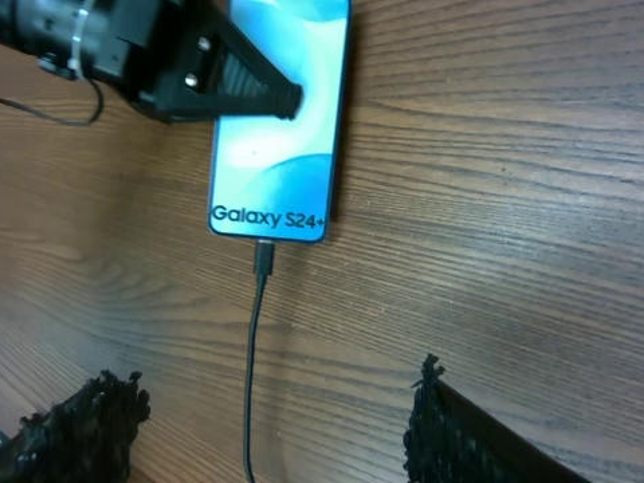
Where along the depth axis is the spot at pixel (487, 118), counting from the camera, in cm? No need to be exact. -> The camera is separated from the spot at pixel (487, 118) by 26 cm.
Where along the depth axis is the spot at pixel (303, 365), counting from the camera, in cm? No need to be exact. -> The camera is separated from the spot at pixel (303, 365) by 31 cm.
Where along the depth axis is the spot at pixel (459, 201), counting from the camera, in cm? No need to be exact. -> The camera is separated from the spot at pixel (459, 201) by 27 cm.
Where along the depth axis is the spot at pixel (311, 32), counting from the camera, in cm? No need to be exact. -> The camera is separated from the spot at pixel (311, 32) by 27 cm.
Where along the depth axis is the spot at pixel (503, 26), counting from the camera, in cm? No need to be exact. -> The camera is separated from the spot at pixel (503, 26) by 25 cm.
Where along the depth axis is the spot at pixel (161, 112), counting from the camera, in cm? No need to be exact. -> The camera is separated from the spot at pixel (161, 112) by 24 cm.
